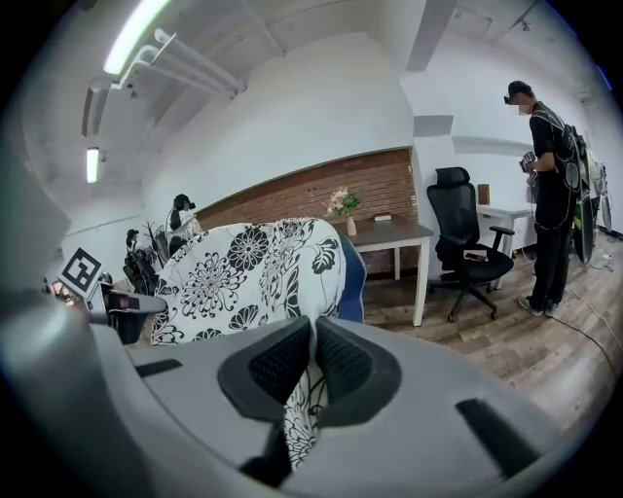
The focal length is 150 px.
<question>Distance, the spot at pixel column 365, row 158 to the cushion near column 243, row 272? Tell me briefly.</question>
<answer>Roughly 161 cm.</answer>
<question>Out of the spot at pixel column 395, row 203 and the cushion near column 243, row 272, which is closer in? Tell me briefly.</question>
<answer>That would be the cushion near column 243, row 272.</answer>
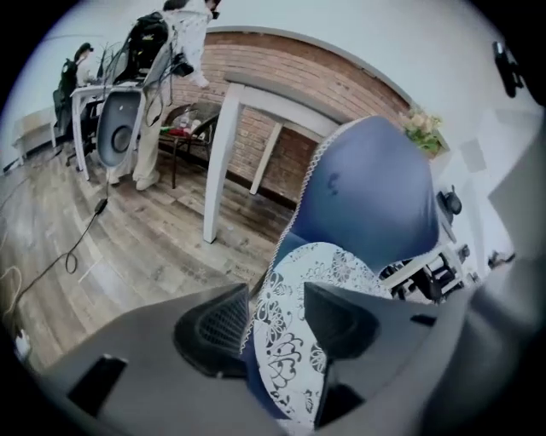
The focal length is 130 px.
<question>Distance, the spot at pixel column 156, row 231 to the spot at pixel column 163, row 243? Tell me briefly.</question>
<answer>Roughly 13 cm.</answer>
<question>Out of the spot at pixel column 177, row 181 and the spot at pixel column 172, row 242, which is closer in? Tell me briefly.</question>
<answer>That would be the spot at pixel column 172, row 242.</answer>
